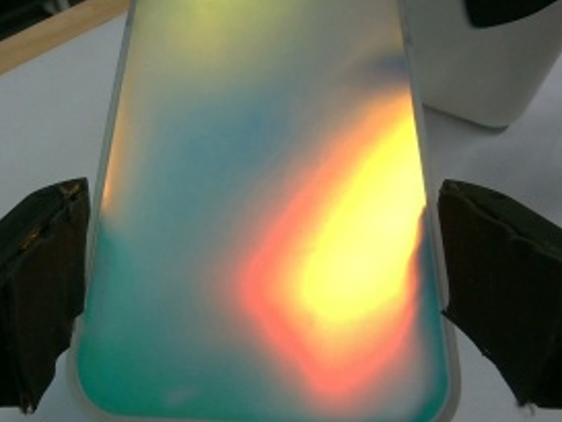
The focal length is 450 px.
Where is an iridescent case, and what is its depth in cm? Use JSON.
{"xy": [264, 326], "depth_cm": 8.1}
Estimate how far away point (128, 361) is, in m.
0.079
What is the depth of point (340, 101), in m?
0.098
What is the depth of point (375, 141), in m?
0.094
